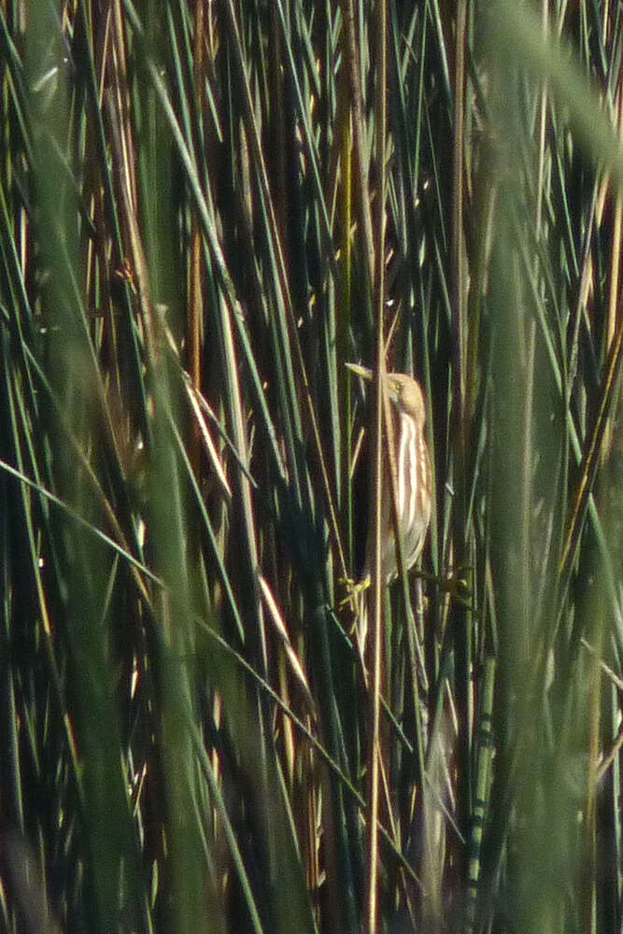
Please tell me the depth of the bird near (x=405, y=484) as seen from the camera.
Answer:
~1.38m
